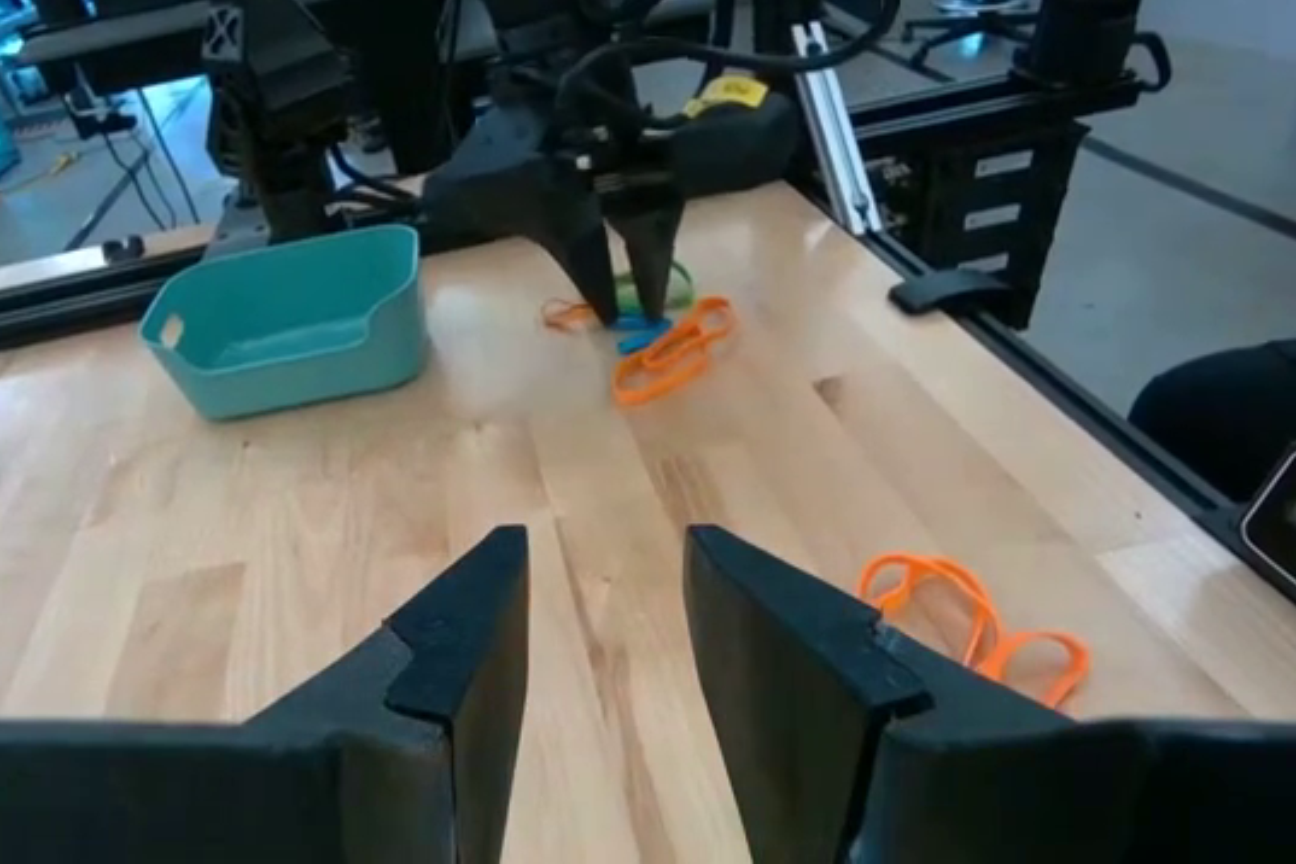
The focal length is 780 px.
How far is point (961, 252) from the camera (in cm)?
62.6
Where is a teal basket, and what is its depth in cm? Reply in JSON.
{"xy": [283, 324], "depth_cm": 49.8}
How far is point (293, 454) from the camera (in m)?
0.410
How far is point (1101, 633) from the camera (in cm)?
25.9
